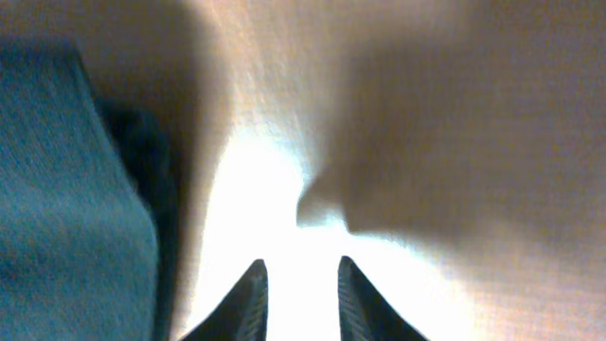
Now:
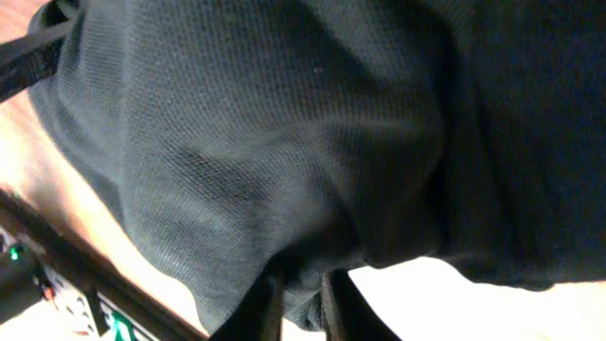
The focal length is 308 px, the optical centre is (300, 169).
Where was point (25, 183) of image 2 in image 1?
out of view
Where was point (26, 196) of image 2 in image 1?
out of view
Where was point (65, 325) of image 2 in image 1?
out of view
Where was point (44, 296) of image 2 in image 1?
out of view
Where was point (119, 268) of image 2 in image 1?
out of view
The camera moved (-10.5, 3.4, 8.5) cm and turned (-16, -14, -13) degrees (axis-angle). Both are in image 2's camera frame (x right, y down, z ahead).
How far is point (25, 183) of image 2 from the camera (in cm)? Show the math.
Same point in image 1: out of view, so can't triangulate
Estimated depth ≈ 32.1 cm
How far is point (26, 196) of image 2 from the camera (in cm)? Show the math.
Same point in image 1: out of view, so can't triangulate
Estimated depth ≈ 33.6 cm
